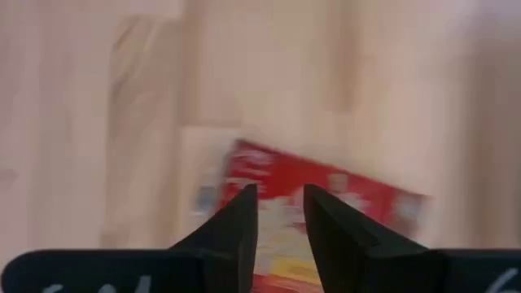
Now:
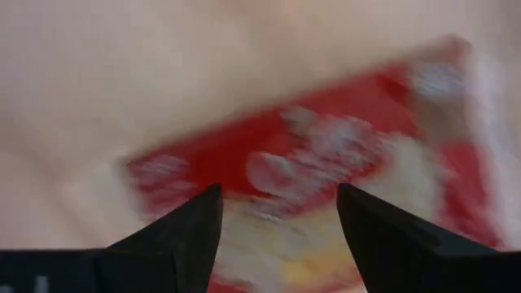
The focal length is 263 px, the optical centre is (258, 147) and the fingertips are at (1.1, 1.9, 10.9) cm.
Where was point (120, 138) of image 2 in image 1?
[242, 125]
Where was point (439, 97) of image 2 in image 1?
[403, 214]
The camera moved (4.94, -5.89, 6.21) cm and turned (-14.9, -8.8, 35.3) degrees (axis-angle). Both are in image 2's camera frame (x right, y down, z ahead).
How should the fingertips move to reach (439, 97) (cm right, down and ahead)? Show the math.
In image 1: (403, 214)
Lens distortion: small
Corrected for the turn = (403, 214) rotated by (14.9, 8.8, -35.3) degrees = (454, 32)
Disparity in y = 32 - 97 = -65 px
Pixels from centre = 32 - 147 = -115 px
Depth = (focal length * move down - pixels from centre * move ahead) / disparity = (263 * (-5.89) - (-115) * 6.21) / (-65) = (-1549.07 - (-714.15)) / (-65) = -834.92 / (-65) = 12.8 cm
Right of the camera = (x - centre x) * depth / focal length = (439 - 258) * 12.8 / 263 = 8.8 cm
Down from the camera = (y - centre y) * depth / focal length = (97 - 147) * 12.8 / 263 = -2.4 cm
Offset = (right, down, depth) - fingertips = (8.8, -2.4, 12.8) - (1.1, 1.9, 10.9) = (7.7, -4.3, 1.9) cm
If I closed now, would that point be between the fingertips? no
